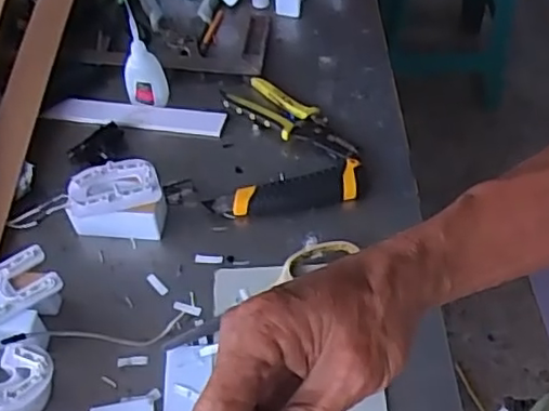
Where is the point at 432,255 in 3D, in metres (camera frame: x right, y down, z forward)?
(0.075, 0.024, 0.315)

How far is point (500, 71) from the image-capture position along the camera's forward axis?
1737 mm

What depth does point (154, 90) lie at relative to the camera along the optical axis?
73.8cm

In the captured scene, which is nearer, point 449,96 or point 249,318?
point 249,318

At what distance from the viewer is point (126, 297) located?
610 mm

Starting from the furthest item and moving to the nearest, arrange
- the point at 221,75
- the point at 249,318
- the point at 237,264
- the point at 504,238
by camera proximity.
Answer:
the point at 221,75 → the point at 237,264 → the point at 504,238 → the point at 249,318

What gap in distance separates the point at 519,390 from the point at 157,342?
0.983 metres

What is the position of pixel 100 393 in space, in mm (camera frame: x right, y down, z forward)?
(-143, 154, 553)

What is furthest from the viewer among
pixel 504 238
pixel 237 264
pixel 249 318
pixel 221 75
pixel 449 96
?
pixel 449 96

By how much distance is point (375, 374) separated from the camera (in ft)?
0.927

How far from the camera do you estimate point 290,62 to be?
787 mm

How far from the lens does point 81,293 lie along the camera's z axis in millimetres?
610

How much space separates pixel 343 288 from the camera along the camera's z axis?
0.293 m

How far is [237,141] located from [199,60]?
13.0 cm

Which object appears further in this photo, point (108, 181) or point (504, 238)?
point (108, 181)

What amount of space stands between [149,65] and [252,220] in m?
0.211

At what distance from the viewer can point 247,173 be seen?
691 mm

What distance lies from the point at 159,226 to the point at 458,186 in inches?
48.50

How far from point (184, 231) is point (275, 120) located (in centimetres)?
15.8

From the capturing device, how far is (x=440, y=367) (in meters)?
0.558

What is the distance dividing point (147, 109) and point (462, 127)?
1178 millimetres

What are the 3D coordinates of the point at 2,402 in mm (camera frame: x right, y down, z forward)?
(-201, 146, 502)

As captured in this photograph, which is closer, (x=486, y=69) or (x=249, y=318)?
(x=249, y=318)
